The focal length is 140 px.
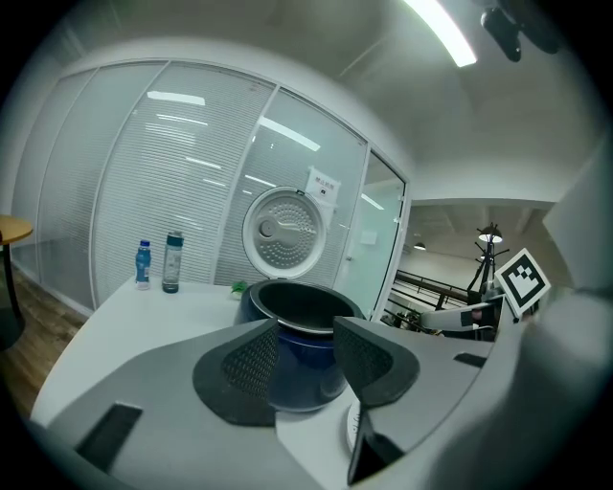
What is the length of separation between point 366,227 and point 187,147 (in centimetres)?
221.2

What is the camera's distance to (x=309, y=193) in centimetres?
116.2

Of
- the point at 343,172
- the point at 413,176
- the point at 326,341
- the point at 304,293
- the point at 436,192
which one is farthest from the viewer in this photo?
the point at 413,176

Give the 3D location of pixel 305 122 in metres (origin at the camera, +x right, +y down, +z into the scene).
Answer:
(0.001, -1.106, 1.045)

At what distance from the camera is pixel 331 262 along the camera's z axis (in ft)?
4.56

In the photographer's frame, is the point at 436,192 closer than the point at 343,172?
No

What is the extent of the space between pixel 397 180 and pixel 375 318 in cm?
201.9

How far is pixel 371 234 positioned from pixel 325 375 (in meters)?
2.26

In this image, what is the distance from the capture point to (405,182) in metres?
1.78

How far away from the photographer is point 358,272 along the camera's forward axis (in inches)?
88.56

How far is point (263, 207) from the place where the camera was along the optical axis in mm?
362

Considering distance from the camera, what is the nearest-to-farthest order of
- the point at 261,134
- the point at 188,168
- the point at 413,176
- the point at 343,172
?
1. the point at 188,168
2. the point at 261,134
3. the point at 343,172
4. the point at 413,176

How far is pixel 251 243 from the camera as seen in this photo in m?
0.35

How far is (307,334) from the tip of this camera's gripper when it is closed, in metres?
0.11

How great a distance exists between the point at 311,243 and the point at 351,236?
106.2 cm

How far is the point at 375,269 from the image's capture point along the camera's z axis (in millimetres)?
2005

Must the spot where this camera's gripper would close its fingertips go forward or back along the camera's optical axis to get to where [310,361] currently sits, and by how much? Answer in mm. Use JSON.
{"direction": "forward", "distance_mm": 58}

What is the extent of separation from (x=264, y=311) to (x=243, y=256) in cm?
90.6

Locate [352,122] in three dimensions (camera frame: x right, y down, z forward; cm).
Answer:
(51.5, -135.0, 123.2)

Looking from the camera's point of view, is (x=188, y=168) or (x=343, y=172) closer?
(x=188, y=168)

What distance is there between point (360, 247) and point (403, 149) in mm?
1656

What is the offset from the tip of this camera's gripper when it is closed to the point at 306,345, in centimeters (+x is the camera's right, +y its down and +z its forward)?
(-0.5, 7.7, 6.2)

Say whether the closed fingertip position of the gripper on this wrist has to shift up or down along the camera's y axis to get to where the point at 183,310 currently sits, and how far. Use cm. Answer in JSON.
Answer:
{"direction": "down", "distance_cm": 17.5}

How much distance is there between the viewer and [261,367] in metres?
0.08

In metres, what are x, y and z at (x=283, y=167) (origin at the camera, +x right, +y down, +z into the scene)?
(-0.170, -0.628, 1.040)

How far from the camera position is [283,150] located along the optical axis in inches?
40.02

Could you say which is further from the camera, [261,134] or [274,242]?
[261,134]
